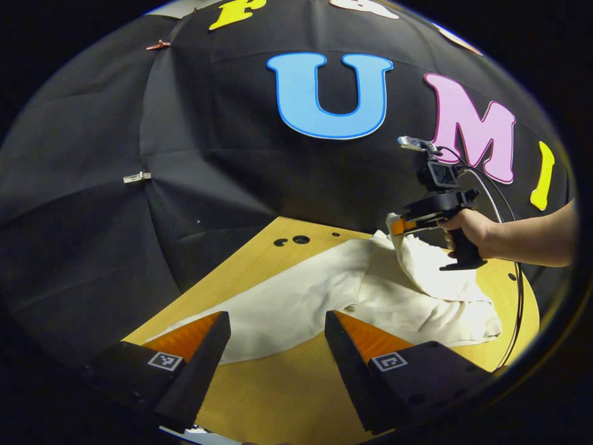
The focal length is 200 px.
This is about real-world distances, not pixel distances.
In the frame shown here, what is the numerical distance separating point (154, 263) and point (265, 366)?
0.568 meters

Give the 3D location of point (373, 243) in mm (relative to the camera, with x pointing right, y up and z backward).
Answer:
(225, -67, -544)

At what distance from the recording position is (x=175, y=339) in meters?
0.084

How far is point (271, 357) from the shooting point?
23.8 cm

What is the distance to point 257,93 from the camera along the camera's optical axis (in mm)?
447

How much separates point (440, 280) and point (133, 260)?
3.069ft

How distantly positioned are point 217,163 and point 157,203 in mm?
257

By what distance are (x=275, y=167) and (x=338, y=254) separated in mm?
350

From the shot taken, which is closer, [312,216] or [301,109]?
[301,109]

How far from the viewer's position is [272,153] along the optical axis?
1.839 feet

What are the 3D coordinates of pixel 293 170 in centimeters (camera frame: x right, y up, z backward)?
(-0.7, 17.8, -58.3)

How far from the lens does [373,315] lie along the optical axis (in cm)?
32.4

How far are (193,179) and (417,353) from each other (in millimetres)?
708

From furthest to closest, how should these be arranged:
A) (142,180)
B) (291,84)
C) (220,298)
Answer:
1. (142,180)
2. (291,84)
3. (220,298)

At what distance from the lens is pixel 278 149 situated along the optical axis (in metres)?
0.548

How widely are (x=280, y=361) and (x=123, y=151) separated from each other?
75.6 centimetres

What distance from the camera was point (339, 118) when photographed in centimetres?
43.8

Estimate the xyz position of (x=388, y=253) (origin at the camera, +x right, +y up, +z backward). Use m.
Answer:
(0.261, -0.097, -0.508)

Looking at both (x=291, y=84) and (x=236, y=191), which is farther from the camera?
(x=236, y=191)

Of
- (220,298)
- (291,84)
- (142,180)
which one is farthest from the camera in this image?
(142,180)

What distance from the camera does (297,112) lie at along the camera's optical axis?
0.455 metres

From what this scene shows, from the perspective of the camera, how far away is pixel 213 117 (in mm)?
520
